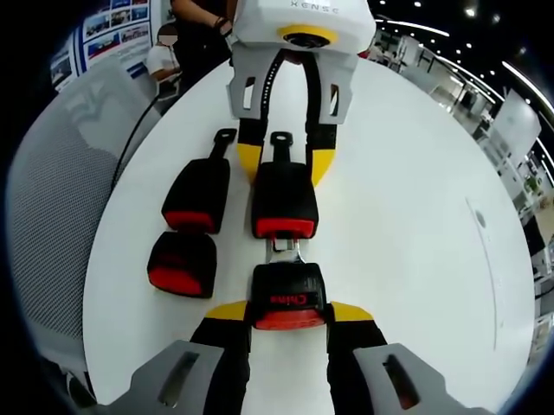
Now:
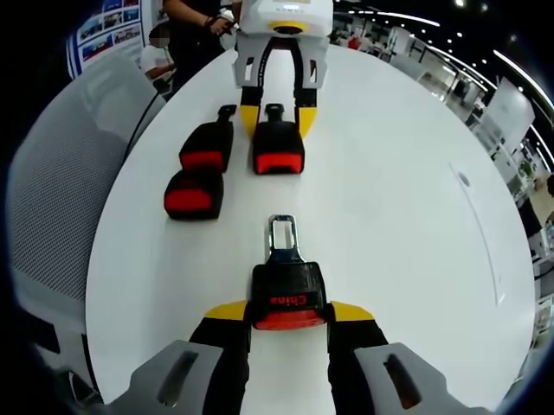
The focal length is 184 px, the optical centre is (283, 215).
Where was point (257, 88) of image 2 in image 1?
[260, 121]
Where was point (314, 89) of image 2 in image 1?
[334, 125]
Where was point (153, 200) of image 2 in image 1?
[139, 256]
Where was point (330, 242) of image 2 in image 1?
hidden
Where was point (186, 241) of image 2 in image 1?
[178, 316]
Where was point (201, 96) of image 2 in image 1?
[198, 113]
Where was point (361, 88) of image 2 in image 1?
[377, 108]
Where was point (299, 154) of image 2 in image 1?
[310, 219]
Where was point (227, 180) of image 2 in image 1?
[220, 243]
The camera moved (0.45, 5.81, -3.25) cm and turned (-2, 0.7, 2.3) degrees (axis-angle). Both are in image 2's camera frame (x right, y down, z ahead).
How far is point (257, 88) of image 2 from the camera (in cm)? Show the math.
Same point in image 1: (260, 121)
Lens distortion: too large to triangulate
Depth by eye ~ 16.6 cm
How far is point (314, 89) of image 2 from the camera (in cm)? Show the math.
Same point in image 1: (334, 125)
Lens distortion: too large to triangulate
Depth by eye ~ 17.3 cm
